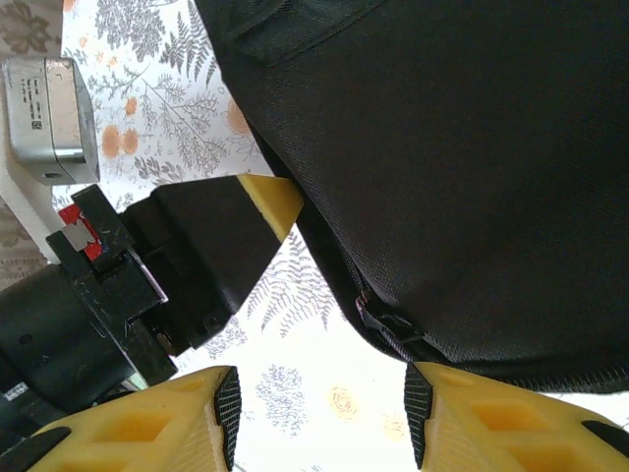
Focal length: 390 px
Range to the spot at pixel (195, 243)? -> Estimated at 15.4 centimetres.
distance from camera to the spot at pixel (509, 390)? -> It's about 7.3 centimetres away.
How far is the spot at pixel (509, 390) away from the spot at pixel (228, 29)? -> roughly 21.7 centimetres
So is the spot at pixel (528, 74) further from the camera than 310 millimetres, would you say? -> Nope
